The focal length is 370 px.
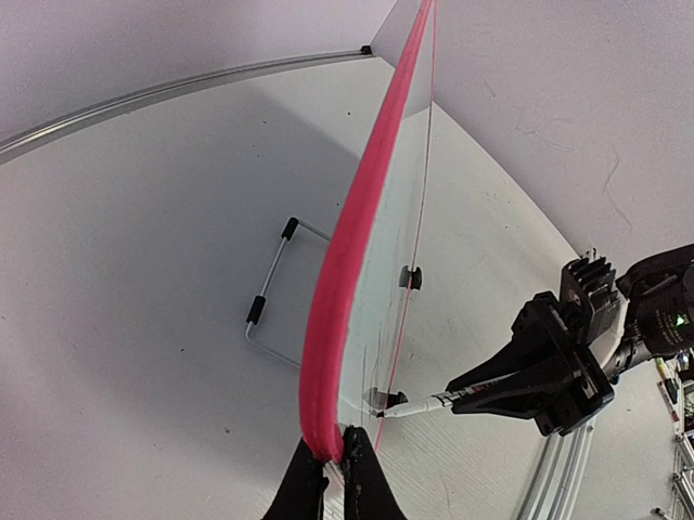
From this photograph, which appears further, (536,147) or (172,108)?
(536,147)

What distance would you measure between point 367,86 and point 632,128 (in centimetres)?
57.3

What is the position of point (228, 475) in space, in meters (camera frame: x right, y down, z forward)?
(-0.089, 0.180, 0.253)

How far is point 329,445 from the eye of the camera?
2.71 inches

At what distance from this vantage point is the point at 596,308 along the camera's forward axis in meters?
0.162

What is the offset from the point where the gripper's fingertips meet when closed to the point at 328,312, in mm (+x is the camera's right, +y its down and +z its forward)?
(-2, -43, -36)

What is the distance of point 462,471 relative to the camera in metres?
0.340

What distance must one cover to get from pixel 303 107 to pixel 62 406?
51.1 cm

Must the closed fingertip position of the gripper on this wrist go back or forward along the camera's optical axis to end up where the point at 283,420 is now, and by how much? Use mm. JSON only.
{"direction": "forward", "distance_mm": 205}

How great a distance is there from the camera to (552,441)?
1.333ft

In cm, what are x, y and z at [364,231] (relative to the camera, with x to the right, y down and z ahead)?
(0.5, -0.4, 6.4)

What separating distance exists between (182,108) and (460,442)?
53.8 centimetres

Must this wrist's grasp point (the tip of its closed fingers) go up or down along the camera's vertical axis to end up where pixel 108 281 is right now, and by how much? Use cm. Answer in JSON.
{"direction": "up", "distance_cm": 2.7}

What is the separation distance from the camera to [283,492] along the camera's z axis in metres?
0.063

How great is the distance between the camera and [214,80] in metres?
0.510

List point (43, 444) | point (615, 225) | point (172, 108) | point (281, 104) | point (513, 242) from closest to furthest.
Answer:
point (43, 444), point (172, 108), point (281, 104), point (513, 242), point (615, 225)

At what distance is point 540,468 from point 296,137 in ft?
1.861

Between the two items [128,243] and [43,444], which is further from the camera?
[128,243]

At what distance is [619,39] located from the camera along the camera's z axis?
1.638 feet

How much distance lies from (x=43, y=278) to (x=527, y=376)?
0.399 metres

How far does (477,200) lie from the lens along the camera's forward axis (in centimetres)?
63.5

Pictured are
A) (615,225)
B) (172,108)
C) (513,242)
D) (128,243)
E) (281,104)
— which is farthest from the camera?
(615,225)

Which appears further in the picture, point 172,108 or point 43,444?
point 172,108

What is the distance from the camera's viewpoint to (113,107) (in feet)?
1.295

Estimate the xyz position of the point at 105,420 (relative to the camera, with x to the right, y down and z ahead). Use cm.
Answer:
(-18.3, 13.3, 23.2)

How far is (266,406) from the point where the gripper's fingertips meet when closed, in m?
0.231

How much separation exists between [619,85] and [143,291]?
87.5cm
